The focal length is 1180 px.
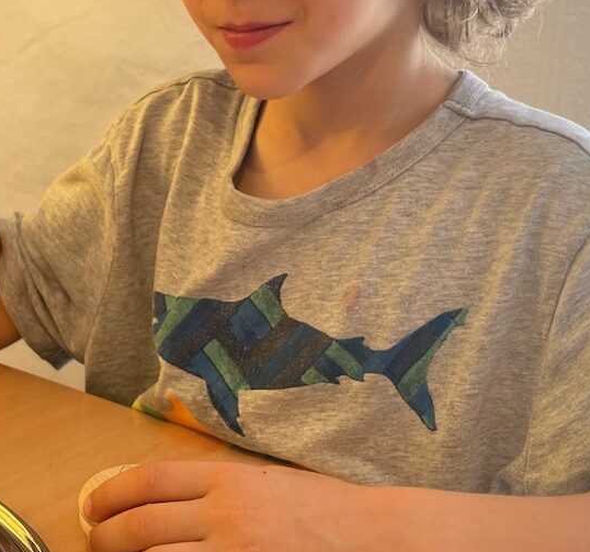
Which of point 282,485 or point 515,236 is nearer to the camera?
point 282,485

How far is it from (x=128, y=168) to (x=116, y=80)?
0.77m

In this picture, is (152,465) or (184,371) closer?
(152,465)

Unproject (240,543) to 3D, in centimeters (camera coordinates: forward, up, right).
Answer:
(60, -13, -3)

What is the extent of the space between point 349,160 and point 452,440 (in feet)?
0.74

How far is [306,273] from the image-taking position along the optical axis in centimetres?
87

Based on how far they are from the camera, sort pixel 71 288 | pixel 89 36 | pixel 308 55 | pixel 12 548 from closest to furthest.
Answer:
pixel 12 548 → pixel 308 55 → pixel 71 288 → pixel 89 36

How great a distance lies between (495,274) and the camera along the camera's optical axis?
810 mm

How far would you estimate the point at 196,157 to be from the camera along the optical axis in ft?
3.17

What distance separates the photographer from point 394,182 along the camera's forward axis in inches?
34.0

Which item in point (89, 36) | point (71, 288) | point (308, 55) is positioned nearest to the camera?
point (308, 55)

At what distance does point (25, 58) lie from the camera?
1845mm

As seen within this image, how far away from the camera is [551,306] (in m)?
0.79

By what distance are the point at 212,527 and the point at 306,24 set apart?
1.12ft

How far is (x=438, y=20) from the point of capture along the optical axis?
0.89 metres

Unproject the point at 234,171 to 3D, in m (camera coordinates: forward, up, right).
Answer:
(0.94, 0.08, -0.05)

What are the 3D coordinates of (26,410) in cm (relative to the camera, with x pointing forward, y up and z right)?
(81, -9, -18)

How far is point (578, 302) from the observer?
0.76 meters

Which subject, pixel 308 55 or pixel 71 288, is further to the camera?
pixel 71 288

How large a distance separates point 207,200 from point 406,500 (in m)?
0.37

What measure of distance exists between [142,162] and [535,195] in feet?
1.13

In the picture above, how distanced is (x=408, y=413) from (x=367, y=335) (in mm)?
61

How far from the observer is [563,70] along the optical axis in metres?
1.21
